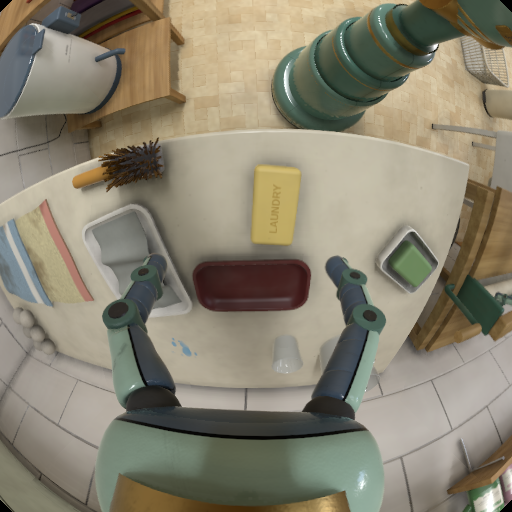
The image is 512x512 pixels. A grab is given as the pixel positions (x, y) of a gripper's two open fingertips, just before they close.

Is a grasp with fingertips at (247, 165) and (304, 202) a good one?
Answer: Yes

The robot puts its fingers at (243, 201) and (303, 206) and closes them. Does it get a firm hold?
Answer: Yes

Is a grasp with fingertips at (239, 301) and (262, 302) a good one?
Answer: No

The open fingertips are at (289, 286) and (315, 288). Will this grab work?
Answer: Yes

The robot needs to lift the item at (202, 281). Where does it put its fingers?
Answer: [[230, 314], [232, 288]]

